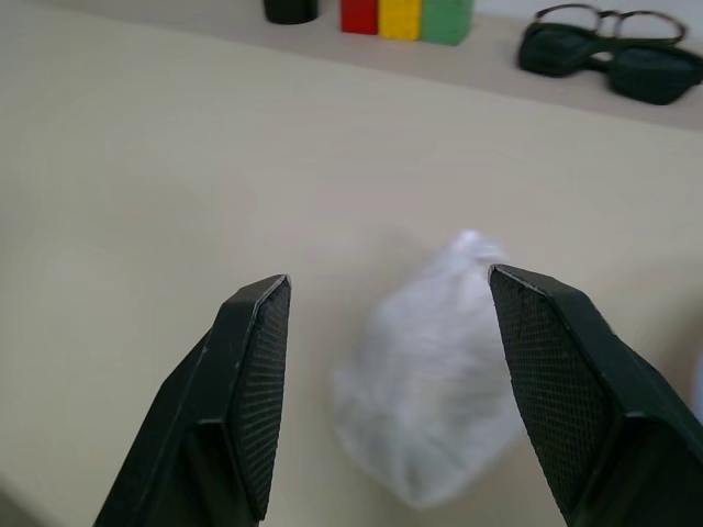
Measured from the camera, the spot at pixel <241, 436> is 6.3 centimeters away.
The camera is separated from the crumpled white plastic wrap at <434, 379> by 13.9 centimeters.
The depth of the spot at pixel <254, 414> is 6.9 centimeters.
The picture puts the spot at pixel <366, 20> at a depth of 45.5 centimeters.
